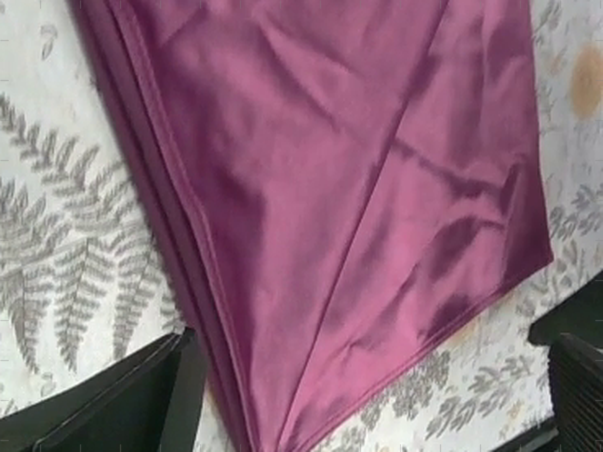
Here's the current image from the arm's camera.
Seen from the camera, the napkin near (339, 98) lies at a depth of 29.9 cm.
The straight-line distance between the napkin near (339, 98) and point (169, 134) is 8.0 cm.
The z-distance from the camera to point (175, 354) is 13.2 cm.
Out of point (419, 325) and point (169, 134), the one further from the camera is point (419, 325).
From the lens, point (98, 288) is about 25.1 cm away.
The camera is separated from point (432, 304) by 36.5 cm.
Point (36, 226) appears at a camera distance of 23.4 cm.
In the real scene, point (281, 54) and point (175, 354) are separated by 17.2 cm, point to point.
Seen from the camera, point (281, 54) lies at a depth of 27.8 cm.
